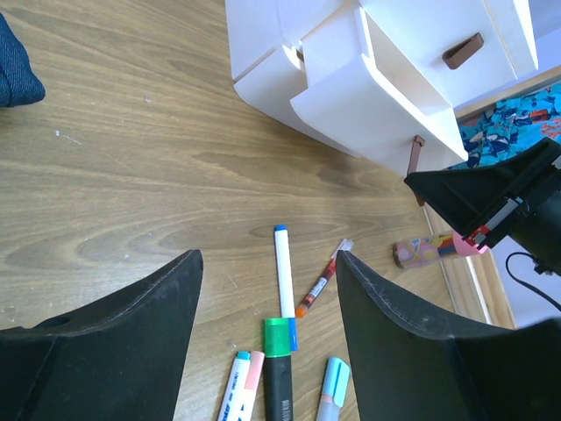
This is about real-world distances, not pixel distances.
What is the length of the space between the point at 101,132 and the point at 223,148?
11.5 centimetres

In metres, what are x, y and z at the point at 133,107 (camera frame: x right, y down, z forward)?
(-0.121, -0.087, 0.277)

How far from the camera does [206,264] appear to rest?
286mm

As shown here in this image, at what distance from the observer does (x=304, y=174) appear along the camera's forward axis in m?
0.430

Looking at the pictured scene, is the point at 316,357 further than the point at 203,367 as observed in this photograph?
Yes

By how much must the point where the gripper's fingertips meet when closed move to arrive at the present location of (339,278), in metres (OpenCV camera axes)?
(0.030, 0.008, -0.006)

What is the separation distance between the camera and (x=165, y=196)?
275mm

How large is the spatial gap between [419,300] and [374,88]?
8.96 inches

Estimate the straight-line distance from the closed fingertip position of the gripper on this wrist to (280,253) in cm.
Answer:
19.8

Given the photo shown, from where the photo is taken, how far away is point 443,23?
31.0 cm

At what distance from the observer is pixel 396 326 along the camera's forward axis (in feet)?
0.239

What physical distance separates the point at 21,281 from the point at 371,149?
1.058 feet

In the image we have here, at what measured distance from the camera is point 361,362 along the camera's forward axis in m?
0.105

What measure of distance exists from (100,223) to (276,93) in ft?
0.755

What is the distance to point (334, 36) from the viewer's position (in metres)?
0.307

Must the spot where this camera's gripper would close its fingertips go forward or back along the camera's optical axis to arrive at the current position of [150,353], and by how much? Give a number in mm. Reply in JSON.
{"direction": "back", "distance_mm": 57}

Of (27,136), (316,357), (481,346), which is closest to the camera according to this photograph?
(481,346)

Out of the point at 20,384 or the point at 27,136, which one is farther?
the point at 27,136

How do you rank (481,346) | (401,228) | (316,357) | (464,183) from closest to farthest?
(481,346)
(464,183)
(316,357)
(401,228)

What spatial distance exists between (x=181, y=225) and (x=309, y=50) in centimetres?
20.5

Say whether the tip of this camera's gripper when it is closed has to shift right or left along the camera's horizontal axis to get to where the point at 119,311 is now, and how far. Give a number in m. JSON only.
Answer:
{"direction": "left", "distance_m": 0.033}

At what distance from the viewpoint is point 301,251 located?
1.257ft

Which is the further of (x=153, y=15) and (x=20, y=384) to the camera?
(x=153, y=15)

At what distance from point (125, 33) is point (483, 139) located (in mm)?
643

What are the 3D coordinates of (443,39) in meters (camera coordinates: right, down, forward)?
(0.156, -0.169, 0.328)

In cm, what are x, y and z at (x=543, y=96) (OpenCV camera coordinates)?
(48.4, -21.9, 63.1)

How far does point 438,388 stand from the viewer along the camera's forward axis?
0.057 metres
